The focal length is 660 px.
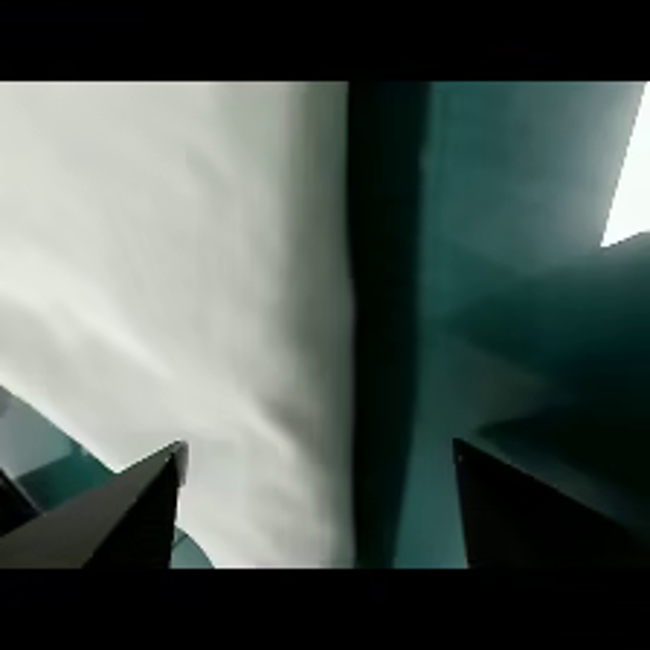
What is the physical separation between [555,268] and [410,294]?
0.120ft

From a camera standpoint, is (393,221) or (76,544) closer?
(76,544)

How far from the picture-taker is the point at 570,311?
134 millimetres

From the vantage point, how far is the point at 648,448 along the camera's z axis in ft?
0.435

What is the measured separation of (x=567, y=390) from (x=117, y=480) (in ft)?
0.316

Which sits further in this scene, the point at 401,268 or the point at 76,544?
the point at 401,268

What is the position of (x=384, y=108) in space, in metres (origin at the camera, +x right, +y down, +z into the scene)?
(0.022, -0.055, 0.146)

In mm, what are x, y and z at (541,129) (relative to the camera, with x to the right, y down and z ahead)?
(49, -44, 126)

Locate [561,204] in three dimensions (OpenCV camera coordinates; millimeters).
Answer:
(54, -30, 128)

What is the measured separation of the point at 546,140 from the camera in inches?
4.95

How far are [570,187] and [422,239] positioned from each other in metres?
0.035

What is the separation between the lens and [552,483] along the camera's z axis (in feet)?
0.497

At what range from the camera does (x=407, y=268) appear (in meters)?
0.159

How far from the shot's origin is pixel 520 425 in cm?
15.3

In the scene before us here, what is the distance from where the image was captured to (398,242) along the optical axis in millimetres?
158

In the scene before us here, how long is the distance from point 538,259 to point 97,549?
0.101 m

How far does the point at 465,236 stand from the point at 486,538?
0.213 feet

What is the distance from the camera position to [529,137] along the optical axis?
12.8cm

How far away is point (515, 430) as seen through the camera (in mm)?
154

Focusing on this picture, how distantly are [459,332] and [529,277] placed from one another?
0.022 metres
